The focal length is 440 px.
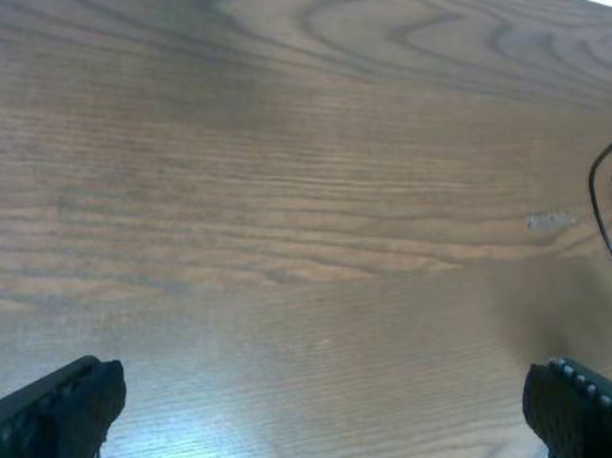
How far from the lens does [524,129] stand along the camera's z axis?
0.506 m

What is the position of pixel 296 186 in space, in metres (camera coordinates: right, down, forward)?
(-0.008, -0.038, 0.391)

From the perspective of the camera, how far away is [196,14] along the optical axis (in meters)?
0.379

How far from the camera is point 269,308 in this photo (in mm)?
368

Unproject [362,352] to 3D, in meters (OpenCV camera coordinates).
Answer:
(0.051, 0.111, 0.392)

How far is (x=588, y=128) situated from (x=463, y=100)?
0.673ft

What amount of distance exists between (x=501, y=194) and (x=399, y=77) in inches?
6.72

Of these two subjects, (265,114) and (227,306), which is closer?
(227,306)

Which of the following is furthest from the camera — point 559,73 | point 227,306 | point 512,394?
point 559,73

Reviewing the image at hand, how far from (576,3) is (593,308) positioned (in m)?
0.409

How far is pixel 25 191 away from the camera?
1.038ft

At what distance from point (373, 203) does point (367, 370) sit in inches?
6.02

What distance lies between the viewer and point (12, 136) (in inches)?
12.52

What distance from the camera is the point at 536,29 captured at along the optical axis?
0.539m

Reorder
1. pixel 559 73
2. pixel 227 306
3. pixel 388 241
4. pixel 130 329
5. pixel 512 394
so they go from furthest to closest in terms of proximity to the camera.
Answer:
1. pixel 559 73
2. pixel 512 394
3. pixel 388 241
4. pixel 227 306
5. pixel 130 329

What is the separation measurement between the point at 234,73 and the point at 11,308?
245mm

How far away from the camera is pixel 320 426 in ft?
1.211

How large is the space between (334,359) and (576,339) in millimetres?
307

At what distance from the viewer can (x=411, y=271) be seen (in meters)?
0.422

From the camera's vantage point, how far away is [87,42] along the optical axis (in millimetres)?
345

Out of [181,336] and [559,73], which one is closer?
[181,336]

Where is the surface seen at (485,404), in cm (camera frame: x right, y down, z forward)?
(18.0, 17.6, 43.2)

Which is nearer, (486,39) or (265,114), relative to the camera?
(265,114)
